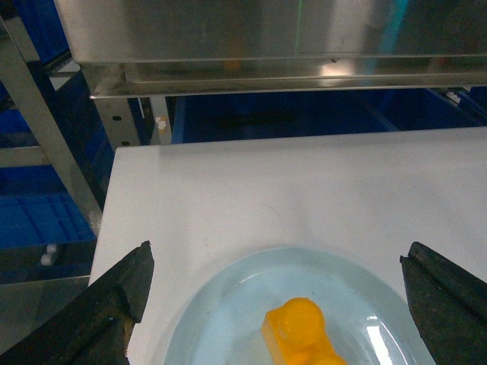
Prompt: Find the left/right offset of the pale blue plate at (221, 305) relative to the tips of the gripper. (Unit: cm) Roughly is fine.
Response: 3 cm left

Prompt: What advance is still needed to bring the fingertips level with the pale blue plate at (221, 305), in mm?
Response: Around 77 mm

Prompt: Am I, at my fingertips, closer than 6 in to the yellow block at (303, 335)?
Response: Yep

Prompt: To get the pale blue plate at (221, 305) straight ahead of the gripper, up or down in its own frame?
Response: Down

